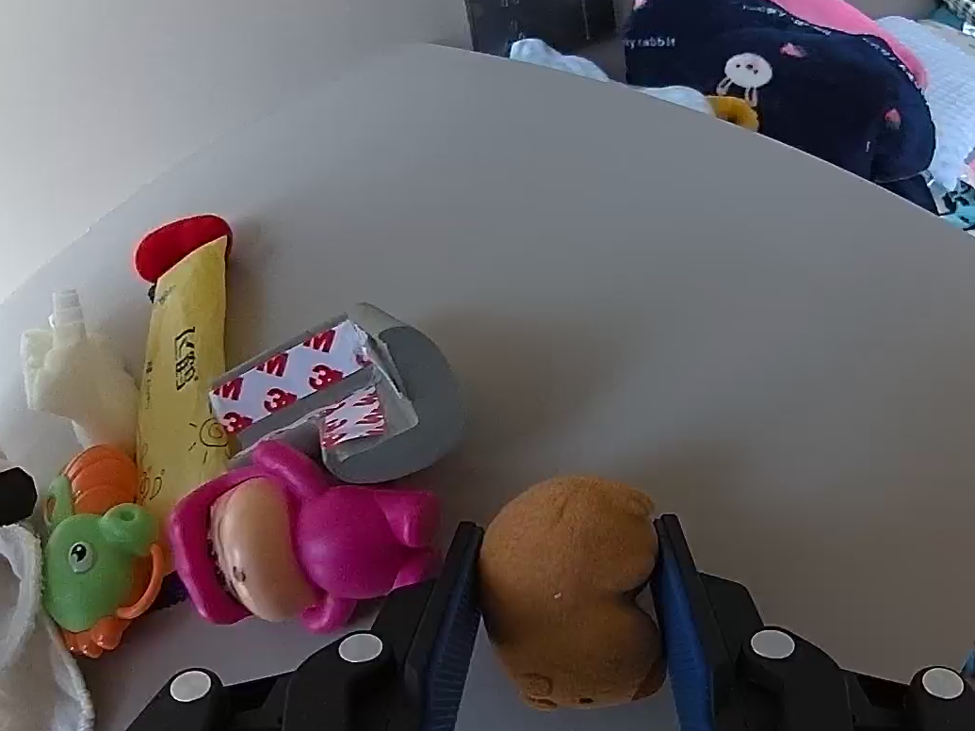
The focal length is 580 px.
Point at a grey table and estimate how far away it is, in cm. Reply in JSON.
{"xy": [662, 286], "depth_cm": 18.8}
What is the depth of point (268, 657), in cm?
12.0
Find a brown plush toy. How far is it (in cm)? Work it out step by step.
Pixel: (573, 590)
Endpoints: (481, 597), (646, 587)
Size in pixels = √((646 - 481)² + (597 - 587)²) = 165 px
True size ≈ 3.0 cm
Distance = focal length × true size / size in pixels = 580 × 3.0 / 165 = 10.5 cm
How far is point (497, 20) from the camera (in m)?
0.430
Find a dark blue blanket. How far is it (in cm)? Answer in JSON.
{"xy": [774, 72], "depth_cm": 37.6}
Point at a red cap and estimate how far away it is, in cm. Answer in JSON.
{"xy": [186, 242], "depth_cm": 20.4}
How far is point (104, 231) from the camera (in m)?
0.283
